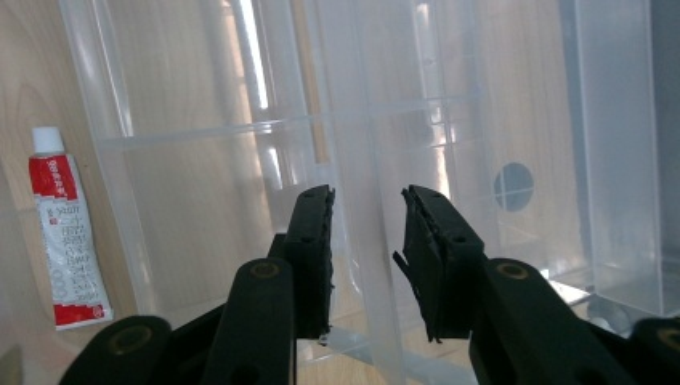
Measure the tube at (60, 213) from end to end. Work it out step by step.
Physical size ≈ 13.1 cm
Opposite edges: (41, 127), (85, 324)
Apparent size = √((85 − 41)² + (324 − 127)²) = 202 px
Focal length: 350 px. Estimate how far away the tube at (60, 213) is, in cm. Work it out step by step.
Distance = focal length × physical size ÷ apparent size = 350 × 13.1 ÷ 202 = 22.7 cm
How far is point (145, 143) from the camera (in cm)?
24.6
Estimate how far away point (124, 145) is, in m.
0.242
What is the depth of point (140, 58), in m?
0.243
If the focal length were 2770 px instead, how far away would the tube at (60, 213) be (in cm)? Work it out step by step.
Distance = focal length × physical size ÷ apparent size = 2770 × 13.1 ÷ 202 = 179.6 cm
